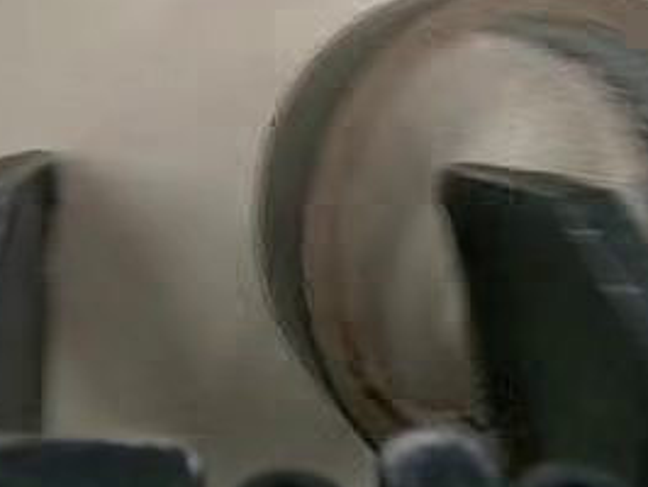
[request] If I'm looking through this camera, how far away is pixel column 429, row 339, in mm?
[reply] About 118 millimeters from the camera.
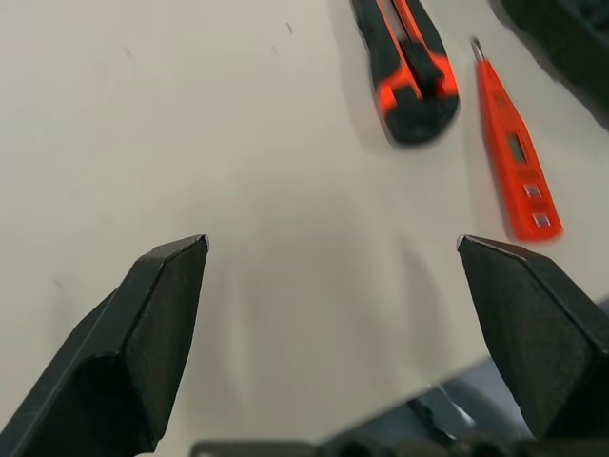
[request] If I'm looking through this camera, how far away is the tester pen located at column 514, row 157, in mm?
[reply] About 164 millimeters from the camera.
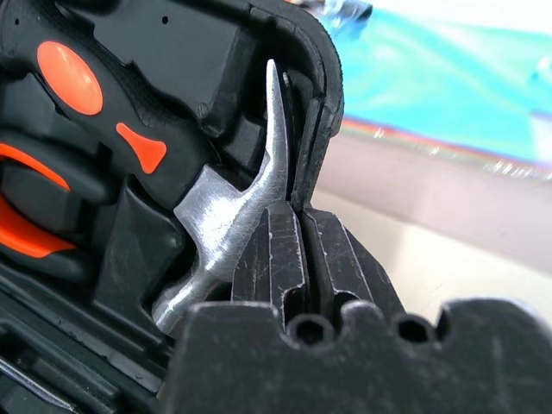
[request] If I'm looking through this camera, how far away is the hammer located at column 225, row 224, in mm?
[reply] About 115 millimeters from the camera.
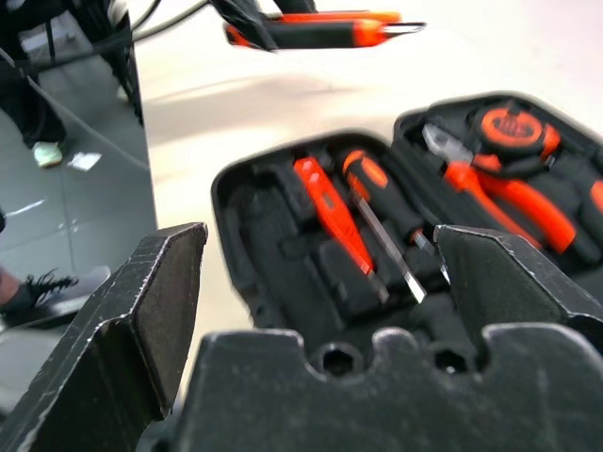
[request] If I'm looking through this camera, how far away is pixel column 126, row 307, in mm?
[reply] About 58 millimeters from the camera.
